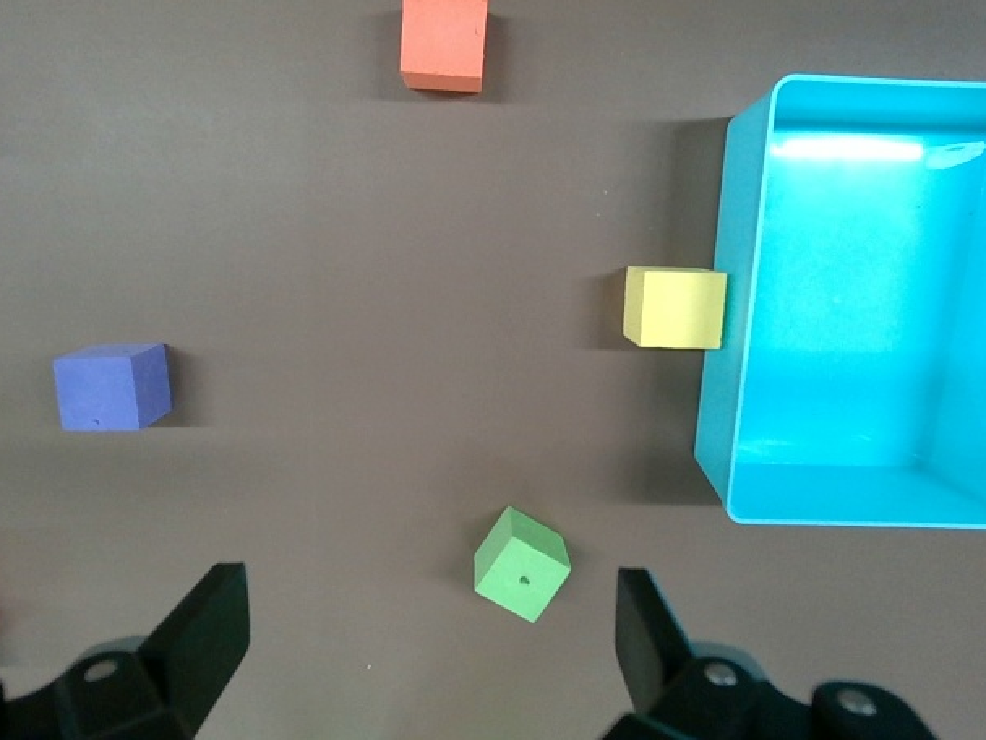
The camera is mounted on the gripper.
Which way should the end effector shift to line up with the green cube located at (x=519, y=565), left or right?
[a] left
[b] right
b

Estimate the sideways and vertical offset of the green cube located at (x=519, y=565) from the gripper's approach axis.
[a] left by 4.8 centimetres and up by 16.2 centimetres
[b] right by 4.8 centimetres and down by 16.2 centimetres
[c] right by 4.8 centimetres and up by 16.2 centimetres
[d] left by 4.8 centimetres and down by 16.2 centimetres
b

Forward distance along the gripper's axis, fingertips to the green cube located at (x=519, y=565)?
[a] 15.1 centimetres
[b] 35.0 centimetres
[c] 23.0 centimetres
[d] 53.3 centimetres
b

